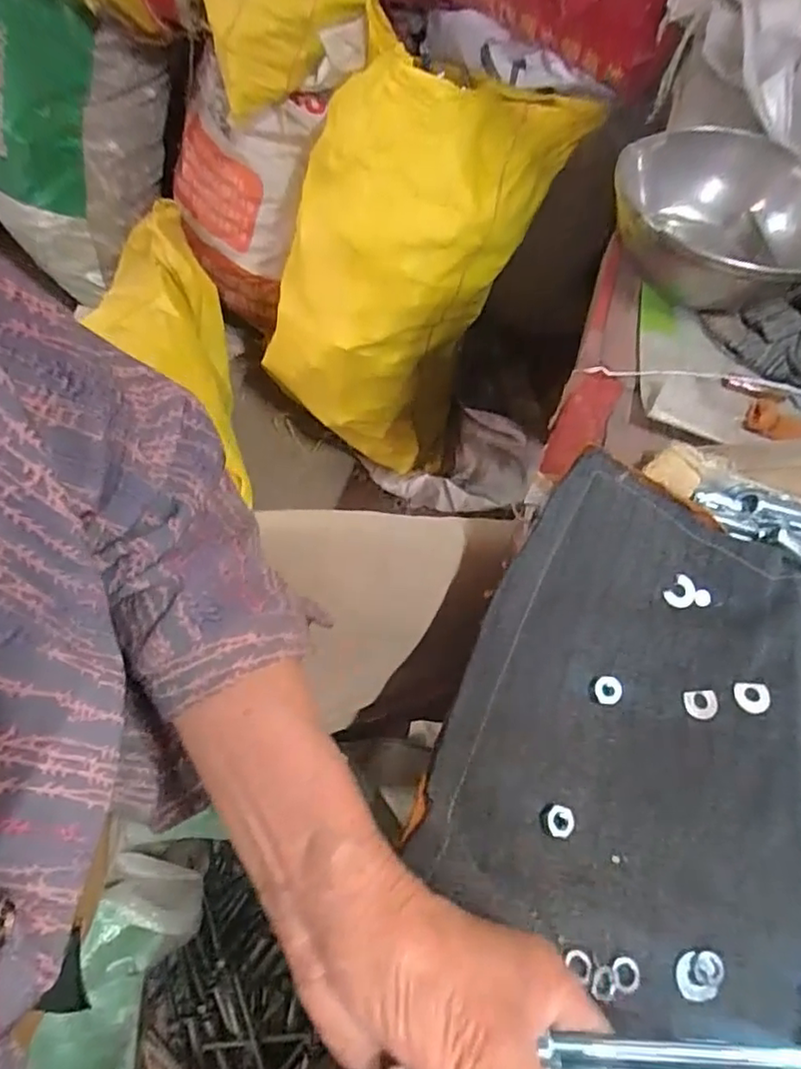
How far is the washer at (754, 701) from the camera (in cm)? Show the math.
Edges: (734, 698), (770, 698)
Actual size: about 2.0 cm
Size in the image = 770 - 734 = 36 px
Focal length: about 620 px
Distance = focal length * actual size / size in the image = 620 * 2.0 / 36 = 34.4 cm
